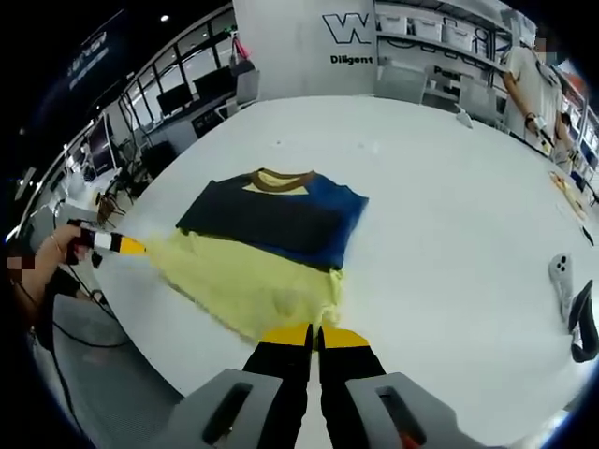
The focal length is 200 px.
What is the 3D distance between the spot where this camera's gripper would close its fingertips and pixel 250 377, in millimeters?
81

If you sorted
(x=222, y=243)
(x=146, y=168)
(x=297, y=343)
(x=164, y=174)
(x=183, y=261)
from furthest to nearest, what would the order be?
1. (x=146, y=168)
2. (x=164, y=174)
3. (x=222, y=243)
4. (x=183, y=261)
5. (x=297, y=343)

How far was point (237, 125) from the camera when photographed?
0.71 meters

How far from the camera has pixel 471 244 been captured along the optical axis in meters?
0.24

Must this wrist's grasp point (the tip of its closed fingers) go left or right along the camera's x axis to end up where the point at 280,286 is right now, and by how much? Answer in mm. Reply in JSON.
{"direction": "left", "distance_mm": 50}

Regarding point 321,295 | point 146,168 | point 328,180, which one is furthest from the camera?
point 146,168

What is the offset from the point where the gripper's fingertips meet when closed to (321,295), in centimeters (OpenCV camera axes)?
(0.2, 1.9, 10.7)

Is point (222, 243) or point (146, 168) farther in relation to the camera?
point (146, 168)

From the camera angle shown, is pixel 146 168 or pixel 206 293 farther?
pixel 146 168

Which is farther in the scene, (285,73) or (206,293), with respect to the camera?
(285,73)

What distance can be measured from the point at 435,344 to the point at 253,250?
28.3 cm

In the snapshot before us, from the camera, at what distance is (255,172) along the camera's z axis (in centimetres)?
41.6

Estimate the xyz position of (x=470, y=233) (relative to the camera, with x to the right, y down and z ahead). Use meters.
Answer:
(0.270, -0.002, 0.254)

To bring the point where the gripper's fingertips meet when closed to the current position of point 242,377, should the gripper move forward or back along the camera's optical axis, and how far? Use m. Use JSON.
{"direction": "back", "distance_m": 0.075}

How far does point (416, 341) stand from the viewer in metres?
0.18

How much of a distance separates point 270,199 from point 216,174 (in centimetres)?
22.6

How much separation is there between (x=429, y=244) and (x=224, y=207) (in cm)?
36.8

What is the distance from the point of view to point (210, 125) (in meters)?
1.81

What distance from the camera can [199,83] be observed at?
235.7 centimetres

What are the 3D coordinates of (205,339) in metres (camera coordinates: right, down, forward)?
(-0.140, 0.140, 0.211)

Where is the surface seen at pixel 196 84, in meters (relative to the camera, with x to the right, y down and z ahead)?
(-2.101, -2.759, 2.376)

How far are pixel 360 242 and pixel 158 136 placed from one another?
9.092 ft

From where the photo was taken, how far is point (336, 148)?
453 mm

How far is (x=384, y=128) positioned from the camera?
0.51 metres

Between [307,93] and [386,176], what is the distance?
2471 mm

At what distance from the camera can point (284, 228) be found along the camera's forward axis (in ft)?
1.00

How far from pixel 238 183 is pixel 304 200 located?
169 mm
